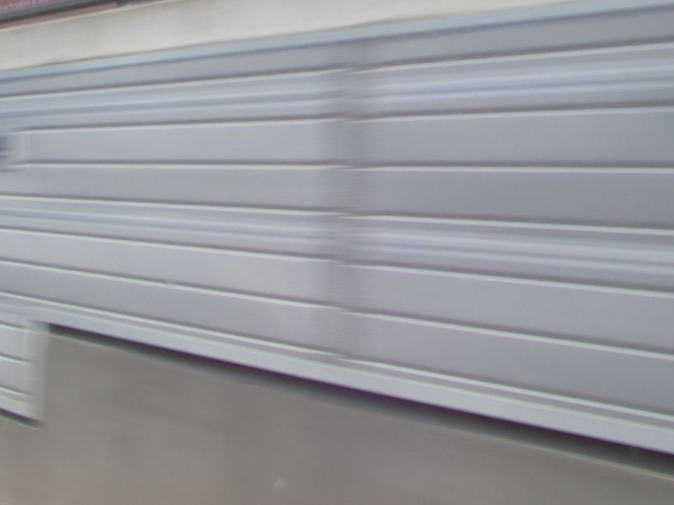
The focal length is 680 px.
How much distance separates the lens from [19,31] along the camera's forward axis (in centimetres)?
377

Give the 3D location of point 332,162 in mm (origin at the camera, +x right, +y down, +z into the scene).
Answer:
(-12, -318, 2508)

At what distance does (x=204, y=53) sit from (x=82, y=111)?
84 centimetres

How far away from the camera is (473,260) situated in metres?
2.20

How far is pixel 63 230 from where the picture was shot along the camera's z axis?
3465 mm

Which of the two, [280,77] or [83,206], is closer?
[280,77]

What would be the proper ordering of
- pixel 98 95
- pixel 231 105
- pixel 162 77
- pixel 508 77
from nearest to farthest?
pixel 508 77
pixel 231 105
pixel 162 77
pixel 98 95

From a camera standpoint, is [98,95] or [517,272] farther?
[98,95]

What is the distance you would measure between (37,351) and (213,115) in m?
1.68

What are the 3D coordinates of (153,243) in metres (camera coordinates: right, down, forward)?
(-0.82, -0.04, 3.10)

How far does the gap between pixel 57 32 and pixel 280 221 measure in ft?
5.86

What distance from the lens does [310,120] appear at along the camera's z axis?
8.47ft

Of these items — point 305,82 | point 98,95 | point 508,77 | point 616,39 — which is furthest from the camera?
point 98,95

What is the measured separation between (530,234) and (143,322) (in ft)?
6.11

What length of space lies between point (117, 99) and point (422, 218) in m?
1.69

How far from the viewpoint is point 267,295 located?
271cm

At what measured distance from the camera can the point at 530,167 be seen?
207 cm

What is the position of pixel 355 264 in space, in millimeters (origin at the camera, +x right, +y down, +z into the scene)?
(67, 42, 2465)

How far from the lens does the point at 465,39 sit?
2194 millimetres

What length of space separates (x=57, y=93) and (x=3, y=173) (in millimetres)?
609

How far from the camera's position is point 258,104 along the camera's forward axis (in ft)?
8.94

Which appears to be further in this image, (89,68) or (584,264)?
(89,68)

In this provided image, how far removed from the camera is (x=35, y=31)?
144 inches
